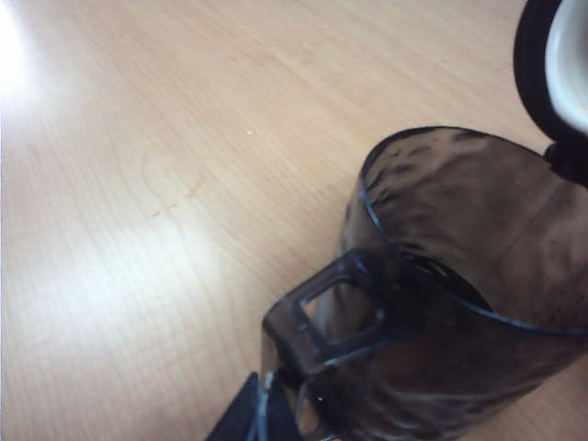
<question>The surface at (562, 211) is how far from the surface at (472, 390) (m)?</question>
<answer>0.066 meters</answer>
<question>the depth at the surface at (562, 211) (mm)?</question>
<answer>132 millimeters</answer>
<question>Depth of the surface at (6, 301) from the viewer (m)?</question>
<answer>0.170 meters</answer>
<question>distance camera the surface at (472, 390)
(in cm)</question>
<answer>10.5 centimeters</answer>
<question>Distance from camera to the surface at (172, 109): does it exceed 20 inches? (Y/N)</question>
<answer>N</answer>
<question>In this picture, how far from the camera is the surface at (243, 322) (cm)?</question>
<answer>18.3 centimeters</answer>
